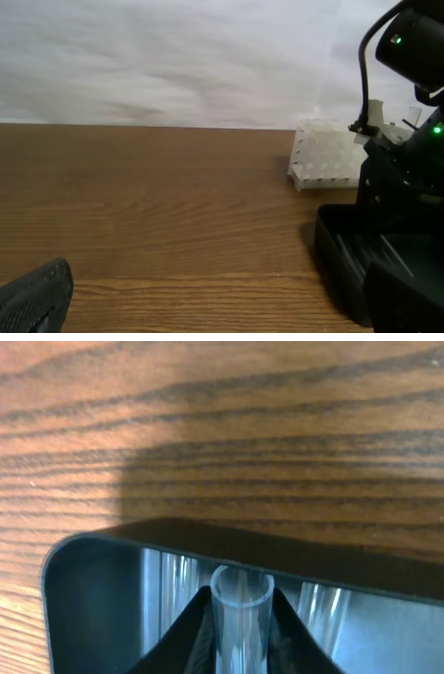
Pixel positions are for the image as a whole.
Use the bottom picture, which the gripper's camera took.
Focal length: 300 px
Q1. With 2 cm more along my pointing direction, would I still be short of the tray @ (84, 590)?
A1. no

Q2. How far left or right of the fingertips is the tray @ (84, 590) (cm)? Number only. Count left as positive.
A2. 5.7

